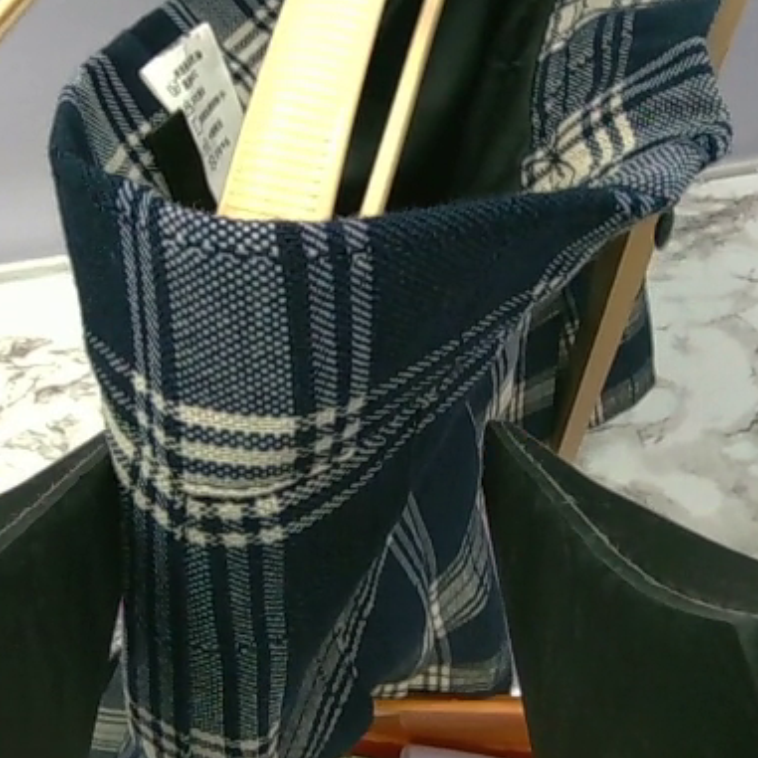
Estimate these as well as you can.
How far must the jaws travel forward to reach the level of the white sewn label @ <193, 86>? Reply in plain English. The white sewn label @ <193, 86>: 1.8in.
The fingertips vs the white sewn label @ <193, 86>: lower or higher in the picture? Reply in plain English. In the picture, the fingertips appear lower than the white sewn label @ <193, 86>.
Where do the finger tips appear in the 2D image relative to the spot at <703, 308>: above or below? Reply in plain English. In the 2D image, the finger tips are below the spot at <703, 308>.
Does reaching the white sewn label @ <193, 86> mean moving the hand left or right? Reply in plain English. Looks like left.
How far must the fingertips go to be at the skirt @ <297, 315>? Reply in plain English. Roughly 2.5in.
